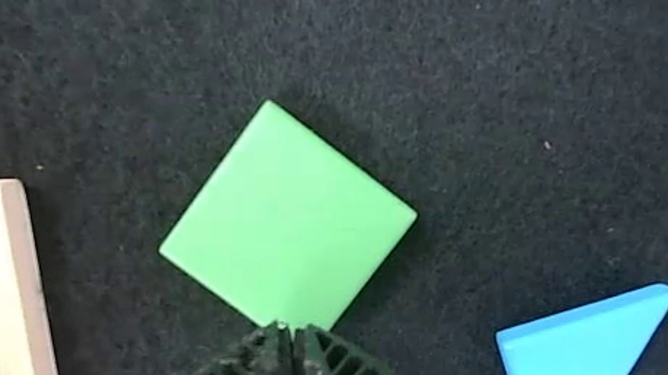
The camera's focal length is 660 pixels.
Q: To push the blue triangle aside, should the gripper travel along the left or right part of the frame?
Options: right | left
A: right
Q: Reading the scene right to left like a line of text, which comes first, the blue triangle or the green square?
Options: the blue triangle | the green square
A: the blue triangle
